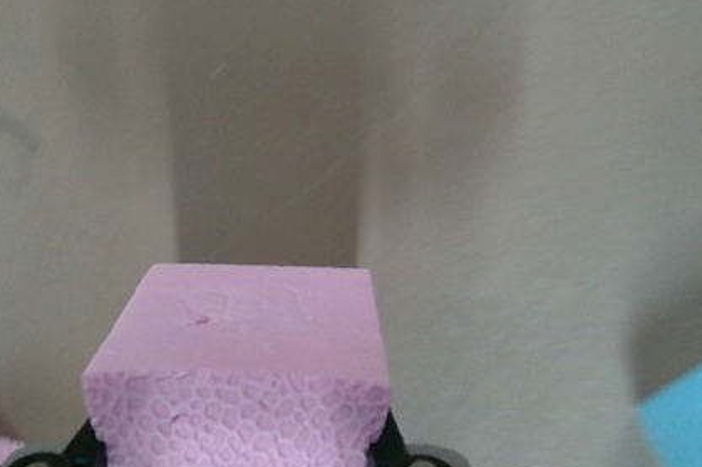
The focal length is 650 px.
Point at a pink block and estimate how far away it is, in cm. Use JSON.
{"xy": [237, 384], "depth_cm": 12.1}
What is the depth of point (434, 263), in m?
0.208
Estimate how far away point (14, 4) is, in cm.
22.0
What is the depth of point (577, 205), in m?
0.194
